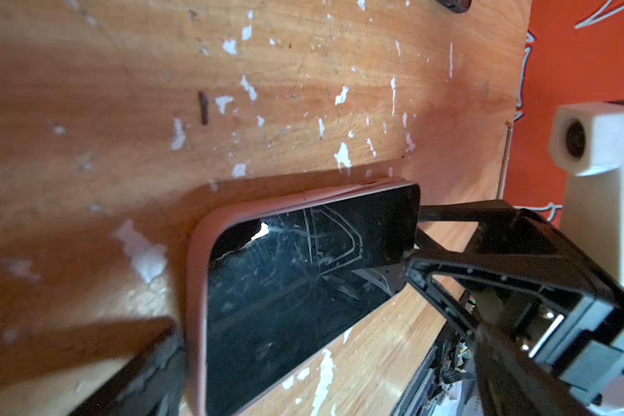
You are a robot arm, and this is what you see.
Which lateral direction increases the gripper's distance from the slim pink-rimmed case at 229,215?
right
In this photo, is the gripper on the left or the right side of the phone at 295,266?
right
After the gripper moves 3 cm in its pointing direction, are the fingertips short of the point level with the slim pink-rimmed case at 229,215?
no
